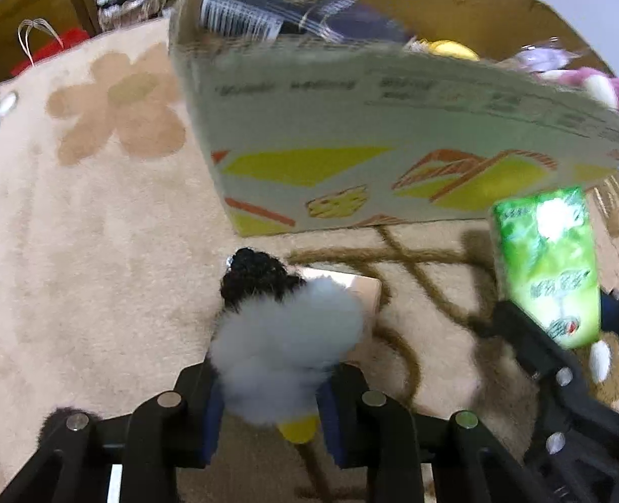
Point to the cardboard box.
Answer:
(376, 173)

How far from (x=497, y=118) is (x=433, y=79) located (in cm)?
4.0

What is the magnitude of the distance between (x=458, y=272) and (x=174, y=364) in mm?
148

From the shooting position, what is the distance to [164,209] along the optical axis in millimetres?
150

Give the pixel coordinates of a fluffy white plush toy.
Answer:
(287, 340)

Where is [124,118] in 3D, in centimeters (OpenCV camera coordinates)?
(-12.3, -9.3, 17.1)

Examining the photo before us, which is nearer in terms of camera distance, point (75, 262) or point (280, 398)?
point (280, 398)

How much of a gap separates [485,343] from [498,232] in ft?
0.19

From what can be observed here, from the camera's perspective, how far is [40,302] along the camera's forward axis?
12.0cm

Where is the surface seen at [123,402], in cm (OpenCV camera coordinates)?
(-8.2, 6.9, 11.1)

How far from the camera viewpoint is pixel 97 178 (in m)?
0.15

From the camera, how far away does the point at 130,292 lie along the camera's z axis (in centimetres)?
13.1

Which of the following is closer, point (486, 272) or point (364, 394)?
point (364, 394)

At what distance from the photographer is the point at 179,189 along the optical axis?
155mm

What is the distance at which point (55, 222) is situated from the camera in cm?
13.9

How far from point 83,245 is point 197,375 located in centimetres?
11.1

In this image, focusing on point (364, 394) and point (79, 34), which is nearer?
point (364, 394)

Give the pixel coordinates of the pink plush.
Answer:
(603, 88)

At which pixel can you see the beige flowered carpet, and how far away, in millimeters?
(48, 234), 135 millimeters

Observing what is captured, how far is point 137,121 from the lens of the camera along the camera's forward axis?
17.0 centimetres

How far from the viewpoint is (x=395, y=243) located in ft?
0.51
